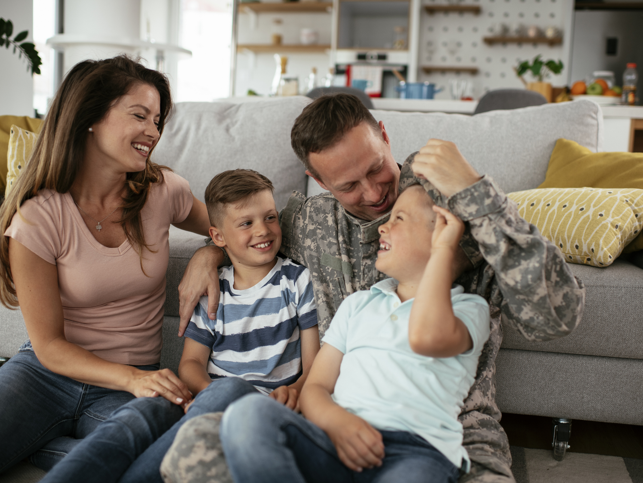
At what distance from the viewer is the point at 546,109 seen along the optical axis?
195 centimetres

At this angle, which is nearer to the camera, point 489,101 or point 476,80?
point 489,101

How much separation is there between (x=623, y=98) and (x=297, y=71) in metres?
3.54

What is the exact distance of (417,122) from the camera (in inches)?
77.0

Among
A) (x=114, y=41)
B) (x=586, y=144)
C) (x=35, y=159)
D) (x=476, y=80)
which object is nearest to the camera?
(x=35, y=159)

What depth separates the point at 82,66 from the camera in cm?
118

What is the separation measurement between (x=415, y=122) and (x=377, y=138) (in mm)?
899

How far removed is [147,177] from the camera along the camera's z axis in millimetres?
1321

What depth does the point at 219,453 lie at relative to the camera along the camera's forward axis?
785 mm

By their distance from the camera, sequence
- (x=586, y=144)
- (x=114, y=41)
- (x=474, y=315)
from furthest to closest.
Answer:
(x=114, y=41)
(x=586, y=144)
(x=474, y=315)

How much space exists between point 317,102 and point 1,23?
8.92ft

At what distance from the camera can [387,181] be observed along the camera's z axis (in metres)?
1.09

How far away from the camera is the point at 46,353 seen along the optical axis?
3.64 ft

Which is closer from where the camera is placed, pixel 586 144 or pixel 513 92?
pixel 586 144

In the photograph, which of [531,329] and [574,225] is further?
[574,225]

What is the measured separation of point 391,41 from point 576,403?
5.31 m

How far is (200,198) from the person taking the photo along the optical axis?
198 centimetres

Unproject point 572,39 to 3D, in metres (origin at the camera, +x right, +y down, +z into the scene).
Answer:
(2.63, -2.11, 5.50)

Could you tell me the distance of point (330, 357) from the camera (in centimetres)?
99

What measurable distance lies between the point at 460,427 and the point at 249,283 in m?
0.60

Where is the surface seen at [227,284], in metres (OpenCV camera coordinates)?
(-0.23, 0.10, 1.27)

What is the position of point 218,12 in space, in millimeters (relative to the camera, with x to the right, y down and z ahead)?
(-1281, -2839, 6514)

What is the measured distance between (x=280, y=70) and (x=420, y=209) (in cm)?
449
